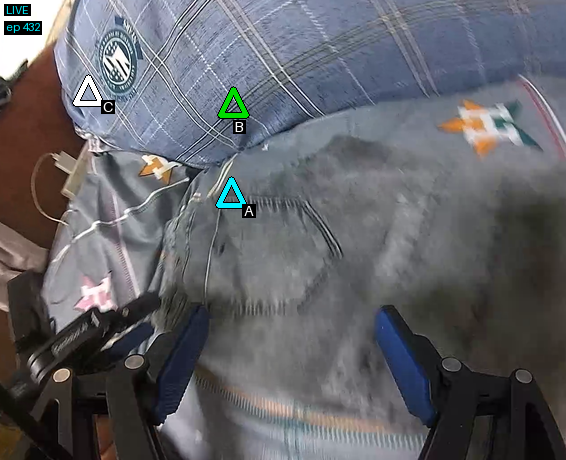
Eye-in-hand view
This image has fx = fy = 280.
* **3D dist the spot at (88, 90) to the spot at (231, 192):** 17.7 inches
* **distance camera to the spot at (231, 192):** 11.3 inches
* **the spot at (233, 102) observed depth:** 14.3 inches
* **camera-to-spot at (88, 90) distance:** 16.1 inches
